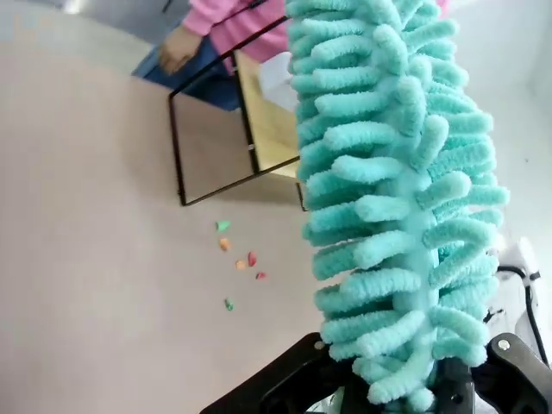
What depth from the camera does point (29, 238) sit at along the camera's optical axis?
0.289m

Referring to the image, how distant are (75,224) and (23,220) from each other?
0.286 ft

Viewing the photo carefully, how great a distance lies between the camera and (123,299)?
41.1 cm

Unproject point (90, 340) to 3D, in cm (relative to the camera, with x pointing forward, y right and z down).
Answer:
(33.3, -24.9, 15.2)

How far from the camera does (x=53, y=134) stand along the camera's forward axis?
35.3cm

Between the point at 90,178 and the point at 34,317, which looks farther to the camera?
the point at 90,178

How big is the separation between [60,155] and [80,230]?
4.51 inches

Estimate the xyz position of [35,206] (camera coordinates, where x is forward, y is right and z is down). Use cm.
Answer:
(30.8, -31.3, -2.1)

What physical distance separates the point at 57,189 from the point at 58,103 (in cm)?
14.2

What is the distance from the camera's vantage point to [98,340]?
0.344 metres

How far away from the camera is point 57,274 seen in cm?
31.7

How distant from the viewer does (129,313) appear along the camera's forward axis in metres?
0.412

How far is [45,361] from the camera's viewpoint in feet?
0.836

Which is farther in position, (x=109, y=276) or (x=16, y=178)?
(x=109, y=276)

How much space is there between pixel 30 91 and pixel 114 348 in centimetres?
38.7

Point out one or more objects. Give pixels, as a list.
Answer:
- teal duster [393,190]

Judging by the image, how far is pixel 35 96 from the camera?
32.2 cm
